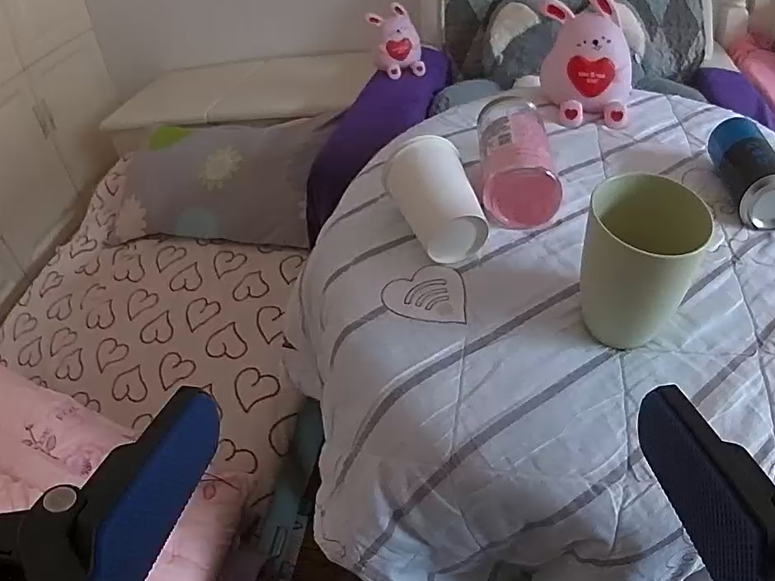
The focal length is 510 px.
Which half of the frame is the better place to drop a tool that must not touch the pink bunny toy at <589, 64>, right or left?
A: right B: left
Answer: B
An arrow in the image starts at the pink bunny toy and ends at the white paper cup at <425, 175>. Ignoring vertical movement, which way does it point, left or right?
A: left B: right
Answer: A
A rangefinder aimed at the pale green cup at <649, 227> accidentally measured the pink bunny toy instead. Is the resulting reading for the pale green cup at <649, 227> too low or too high?
A: too low B: too high
Answer: B
